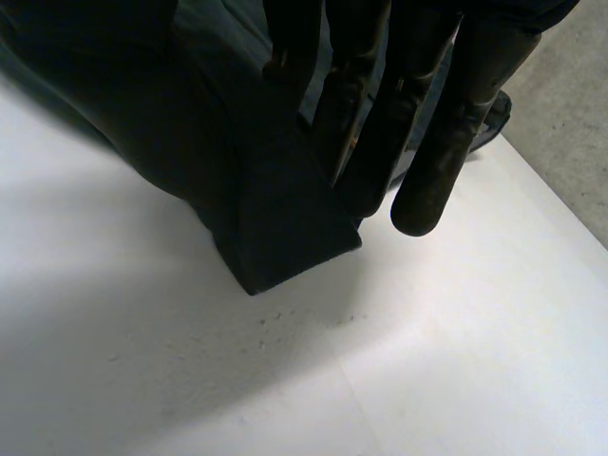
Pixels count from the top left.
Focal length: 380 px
real distance the surface at 553,335 to the surface at 521,162 - 29.5 cm
camera depth of the surface at 521,162 - 53.3 cm
farther object (the surface at 568,94 | the surface at 553,335) - The surface at 568,94
the surface at 475,293 compared to the surface at 76,362, nearer - The surface at 76,362
